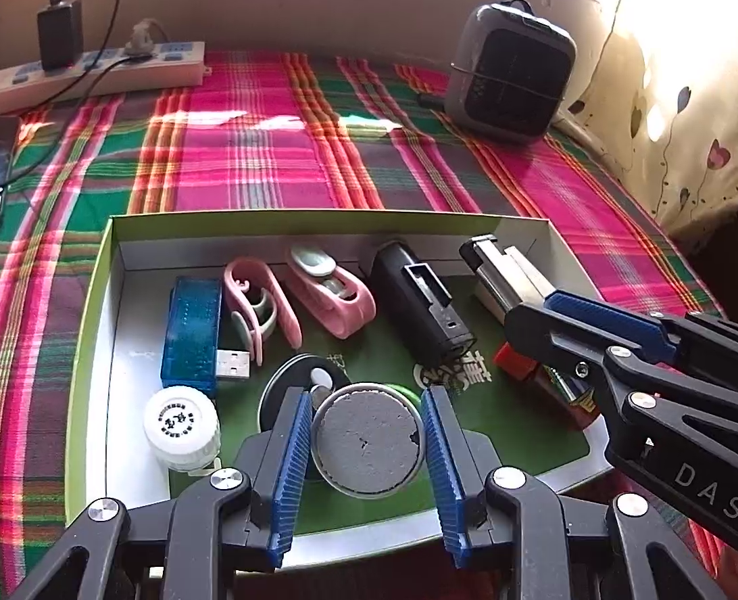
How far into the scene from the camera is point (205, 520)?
0.215 ft

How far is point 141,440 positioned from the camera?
135mm

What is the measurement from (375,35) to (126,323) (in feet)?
1.563

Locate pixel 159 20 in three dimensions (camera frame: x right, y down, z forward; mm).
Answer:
(-254, -339, 376)

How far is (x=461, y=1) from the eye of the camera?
0.441 m

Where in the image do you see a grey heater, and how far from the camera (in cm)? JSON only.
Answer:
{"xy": [509, 72], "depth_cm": 33.3}

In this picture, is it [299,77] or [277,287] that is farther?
[299,77]

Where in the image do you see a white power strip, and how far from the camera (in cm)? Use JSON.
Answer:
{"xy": [94, 76], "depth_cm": 28.1}

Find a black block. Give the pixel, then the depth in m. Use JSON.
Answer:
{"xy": [422, 306], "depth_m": 0.185}

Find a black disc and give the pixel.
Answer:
(297, 380)

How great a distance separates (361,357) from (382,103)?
11.70 inches

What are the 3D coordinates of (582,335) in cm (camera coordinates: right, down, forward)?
(7.3, 1.3, 12.9)

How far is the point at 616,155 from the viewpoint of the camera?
0.532 meters

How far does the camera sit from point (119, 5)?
34.2 cm

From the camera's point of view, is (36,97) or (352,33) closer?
(36,97)

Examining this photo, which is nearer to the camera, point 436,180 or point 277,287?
point 277,287

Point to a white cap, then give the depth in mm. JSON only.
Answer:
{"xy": [182, 424], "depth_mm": 126}

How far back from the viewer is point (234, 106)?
31.6 centimetres

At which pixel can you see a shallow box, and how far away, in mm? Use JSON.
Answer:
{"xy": [94, 306], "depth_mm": 135}

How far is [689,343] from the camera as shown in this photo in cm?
12.5

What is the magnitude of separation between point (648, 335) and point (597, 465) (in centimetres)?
8.0

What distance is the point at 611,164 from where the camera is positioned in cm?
47.9

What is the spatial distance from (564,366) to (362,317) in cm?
8.9
